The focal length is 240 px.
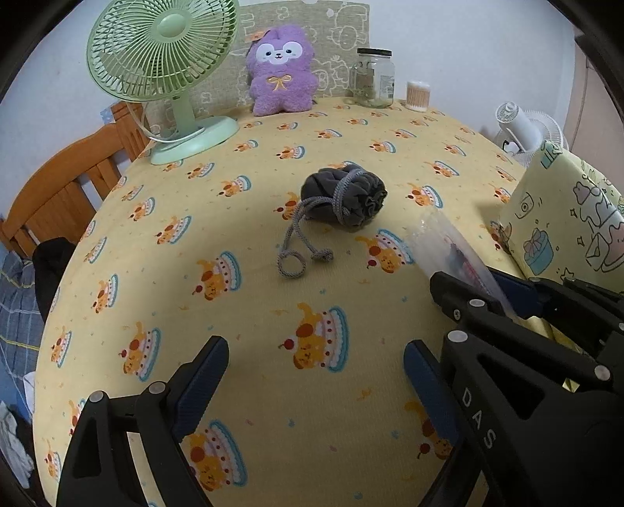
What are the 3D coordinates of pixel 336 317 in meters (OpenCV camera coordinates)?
(0.013, 0.035, 0.129)

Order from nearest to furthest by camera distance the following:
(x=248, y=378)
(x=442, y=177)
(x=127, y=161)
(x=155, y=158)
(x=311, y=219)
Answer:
(x=248, y=378), (x=311, y=219), (x=442, y=177), (x=155, y=158), (x=127, y=161)

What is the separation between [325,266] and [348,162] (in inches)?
5.84

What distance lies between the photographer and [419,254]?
149mm

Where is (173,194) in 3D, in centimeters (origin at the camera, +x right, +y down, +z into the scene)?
(-15.8, -7.1, 23.9)

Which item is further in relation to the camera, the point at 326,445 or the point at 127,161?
the point at 127,161

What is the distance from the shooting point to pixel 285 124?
1.187 feet

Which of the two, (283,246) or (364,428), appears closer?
(364,428)

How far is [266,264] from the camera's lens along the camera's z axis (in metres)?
0.159

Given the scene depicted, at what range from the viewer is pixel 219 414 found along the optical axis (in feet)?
0.311

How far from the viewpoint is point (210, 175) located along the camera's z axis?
0.843ft

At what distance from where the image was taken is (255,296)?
14.2 cm

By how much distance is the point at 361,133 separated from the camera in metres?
0.314

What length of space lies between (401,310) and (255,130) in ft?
1.177

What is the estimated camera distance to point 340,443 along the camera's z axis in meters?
0.084

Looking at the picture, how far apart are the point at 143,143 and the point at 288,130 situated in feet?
1.289

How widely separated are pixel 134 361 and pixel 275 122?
0.406 metres
